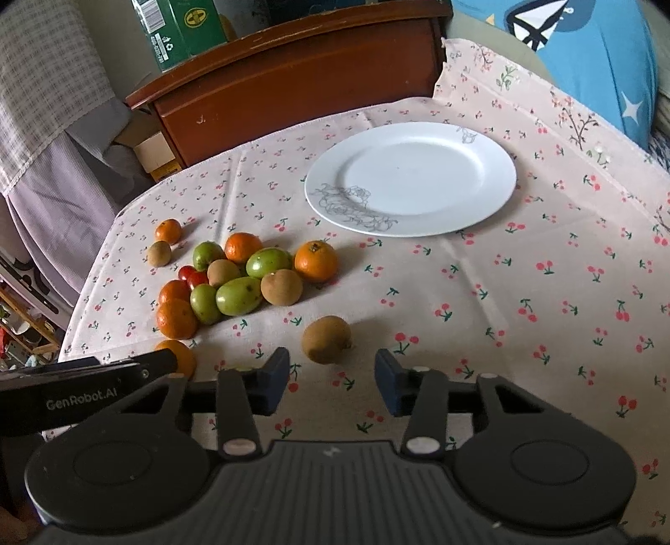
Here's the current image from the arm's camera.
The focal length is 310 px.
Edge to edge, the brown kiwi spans 0.03 metres.
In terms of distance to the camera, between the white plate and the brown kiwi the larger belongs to the white plate.
